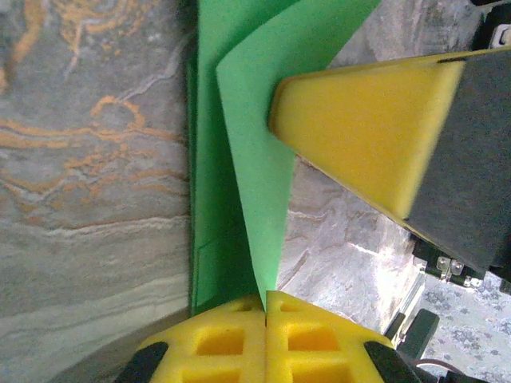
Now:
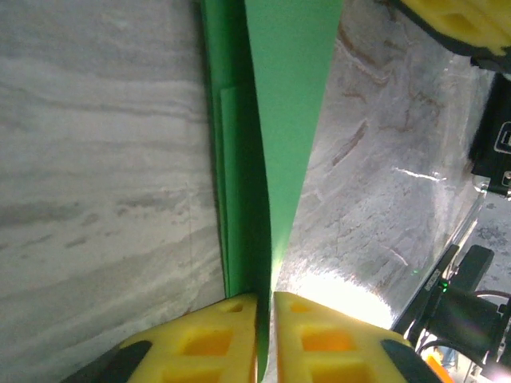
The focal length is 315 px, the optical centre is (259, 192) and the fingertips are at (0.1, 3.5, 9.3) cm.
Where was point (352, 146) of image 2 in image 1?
[295, 272]
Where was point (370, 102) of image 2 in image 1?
[311, 236]
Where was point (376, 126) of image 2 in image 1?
[317, 250]
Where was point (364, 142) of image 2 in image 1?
[306, 265]
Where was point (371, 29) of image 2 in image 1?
[311, 188]
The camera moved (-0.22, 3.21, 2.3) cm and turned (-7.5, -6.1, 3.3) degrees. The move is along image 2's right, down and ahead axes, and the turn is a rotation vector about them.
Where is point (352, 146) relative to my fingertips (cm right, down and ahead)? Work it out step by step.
Same point in image 1: (295, 272)
Lens distortion: small
Without the rotation = (295, 272) rotated by (7.5, 6.1, -3.3) degrees = (332, 227)
Shift in y = 227 − 146 = 81 px
Pixels from centre = 227 − 192 = 35 px
Depth = (focal length × move down − pixels from centre × move ahead) / shift = (315 × 3.21 − 35 × 2.3) / 81 = (1011.15 − 80.5) / 81 = 930.65 / 81 = 11.5 cm
Right of the camera = (x − centre x) × depth / focal length = (352 − 259) × 11.5 / 315 = 3.4 cm
Down from the camera = (y − centre y) × depth / focal length = (146 − 192) × 11.5 / 315 = -1.7 cm
Offset = (right, down, depth) − fingertips = (3.4, -1.7, 11.5) − (0.1, 3.5, 9.3) = (3.3, -5.2, 2.2) cm
Between the fingers? no
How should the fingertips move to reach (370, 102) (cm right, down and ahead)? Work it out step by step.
Same point in image 1: (311, 236)
Lens distortion: small
Without the rotation = (311, 236) rotated by (7.5, 6.1, -3.3) degrees = (347, 191)
Shift in y = 191 − 102 = 89 px
Pixels from centre = 191 − 192 = -1 px
Depth = (focal length × move down − pixels from centre × move ahead) / shift = (315 × 3.21 − (-1) × 2.3) / 89 = (1011.15 − (-2.3)) / 89 = 1013.45 / 89 = 11.4 cm
Right of the camera = (x − centre x) × depth / focal length = (370 − 259) × 11.4 / 315 = 4.0 cm
Down from the camera = (y − centre y) × depth / focal length = (102 − 192) × 11.4 / 315 = -3.3 cm
Offset = (right, down, depth) − fingertips = (4.0, -3.3, 11.4) − (0.1, 3.5, 9.3) = (3.9, -6.8, 2.1) cm
Between the fingers? no
